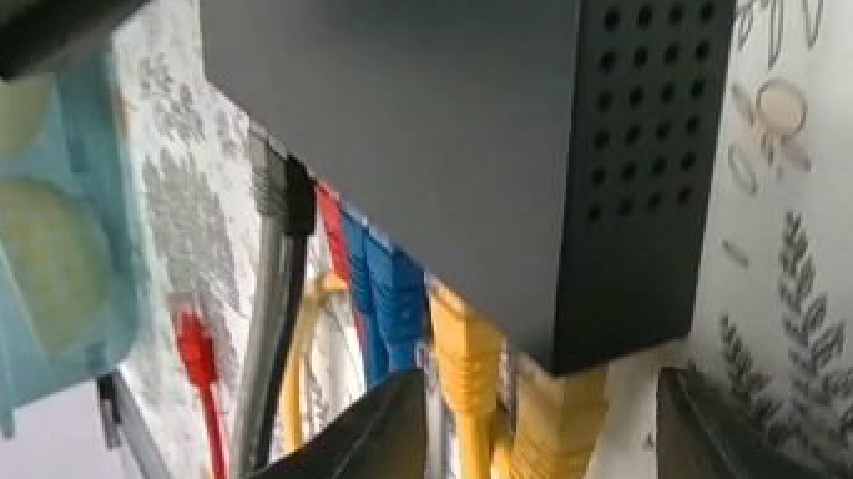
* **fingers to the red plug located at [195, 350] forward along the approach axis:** 15.7 cm
